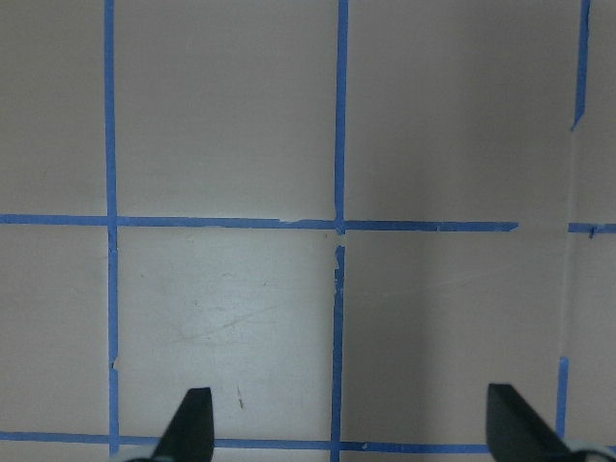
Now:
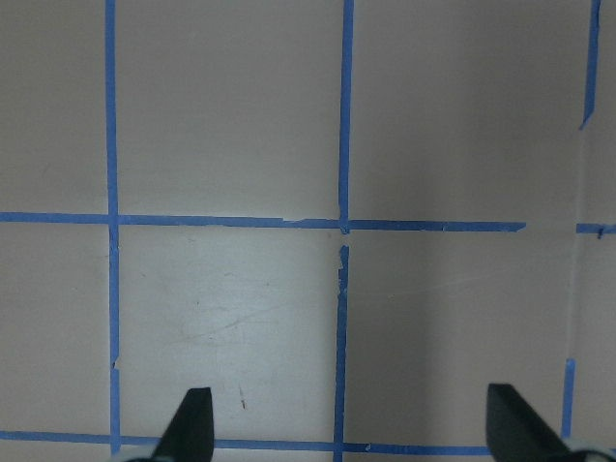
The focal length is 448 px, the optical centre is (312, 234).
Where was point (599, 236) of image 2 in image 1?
[590, 236]
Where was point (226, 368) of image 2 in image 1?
[224, 368]
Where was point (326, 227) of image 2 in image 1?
[322, 227]
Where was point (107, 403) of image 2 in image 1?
[106, 403]
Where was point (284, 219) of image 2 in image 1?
[281, 220]
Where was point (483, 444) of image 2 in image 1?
[482, 442]
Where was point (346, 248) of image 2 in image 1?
[342, 248]
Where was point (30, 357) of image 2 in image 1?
[29, 358]
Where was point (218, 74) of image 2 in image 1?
[215, 77]
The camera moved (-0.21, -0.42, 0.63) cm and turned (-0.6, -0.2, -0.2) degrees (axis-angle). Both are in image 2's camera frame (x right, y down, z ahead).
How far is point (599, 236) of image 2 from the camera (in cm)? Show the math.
Same point in image 1: (590, 236)
Lens distortion: small
Corrected for the turn = (590, 236) rotated by (0.6, 0.2, 0.2) degrees = (592, 232)
Shift in x = 592 − 599 = -7 px, too small to triangulate
Depth ≈ 45.6 cm
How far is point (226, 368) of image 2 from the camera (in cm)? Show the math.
Same point in image 1: (224, 368)
Lens distortion: small
Corrected for the turn = (224, 368) rotated by (0.6, 0.2, 0.2) degrees = (225, 363)
Shift in y = 363 − 368 = -5 px, too small to triangulate
Depth ≈ 47.6 cm
